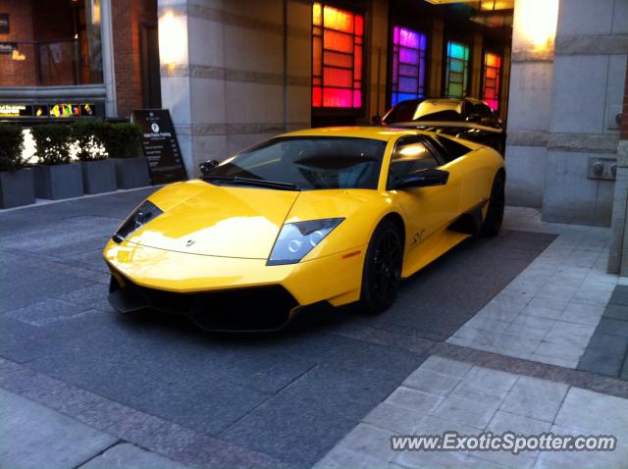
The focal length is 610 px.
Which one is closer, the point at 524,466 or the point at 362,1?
the point at 524,466

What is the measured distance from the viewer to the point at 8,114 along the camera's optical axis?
16500 mm

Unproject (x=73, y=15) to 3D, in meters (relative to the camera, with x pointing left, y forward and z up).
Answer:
(7.39, 18.69, 6.73)

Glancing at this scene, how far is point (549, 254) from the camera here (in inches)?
257

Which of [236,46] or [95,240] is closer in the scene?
[95,240]

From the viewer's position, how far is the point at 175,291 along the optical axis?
12.5ft

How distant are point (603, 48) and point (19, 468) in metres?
7.74

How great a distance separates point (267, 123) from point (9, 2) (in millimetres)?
10679

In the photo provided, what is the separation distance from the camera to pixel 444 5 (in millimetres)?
21547

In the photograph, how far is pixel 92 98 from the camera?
14609mm

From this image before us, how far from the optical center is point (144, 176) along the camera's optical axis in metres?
10.9

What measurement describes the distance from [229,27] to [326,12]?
16.5ft

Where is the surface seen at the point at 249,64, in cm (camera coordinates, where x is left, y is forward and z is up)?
(138, 1309, 366)

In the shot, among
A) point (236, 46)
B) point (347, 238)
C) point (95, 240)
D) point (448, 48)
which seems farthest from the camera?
point (448, 48)

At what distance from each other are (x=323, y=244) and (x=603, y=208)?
5.27 meters

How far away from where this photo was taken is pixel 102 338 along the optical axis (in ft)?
13.4

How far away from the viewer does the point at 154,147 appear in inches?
448

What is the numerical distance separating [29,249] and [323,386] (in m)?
4.32

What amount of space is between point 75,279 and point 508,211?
624 centimetres

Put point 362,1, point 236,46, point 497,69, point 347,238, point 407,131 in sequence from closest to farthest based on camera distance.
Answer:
point 347,238
point 407,131
point 236,46
point 362,1
point 497,69

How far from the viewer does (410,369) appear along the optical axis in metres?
3.66

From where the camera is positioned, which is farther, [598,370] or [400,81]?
[400,81]

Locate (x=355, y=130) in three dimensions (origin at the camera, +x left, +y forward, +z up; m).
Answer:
(-0.38, 5.54, 0.94)
